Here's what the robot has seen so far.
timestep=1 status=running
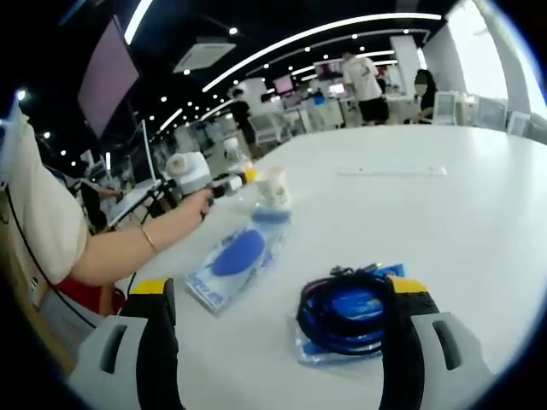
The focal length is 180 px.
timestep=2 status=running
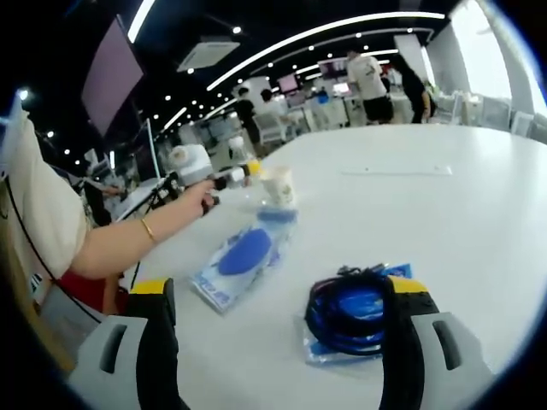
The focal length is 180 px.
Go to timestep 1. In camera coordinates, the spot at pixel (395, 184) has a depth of 33 cm.
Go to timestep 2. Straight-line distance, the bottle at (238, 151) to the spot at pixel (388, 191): 34 cm.
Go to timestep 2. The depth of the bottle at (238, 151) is 40 cm.
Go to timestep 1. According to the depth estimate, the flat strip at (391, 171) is 38 cm from the camera.
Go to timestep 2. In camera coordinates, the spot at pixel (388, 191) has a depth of 32 cm.
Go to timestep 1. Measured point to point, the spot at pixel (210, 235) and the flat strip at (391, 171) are 47 cm apart.
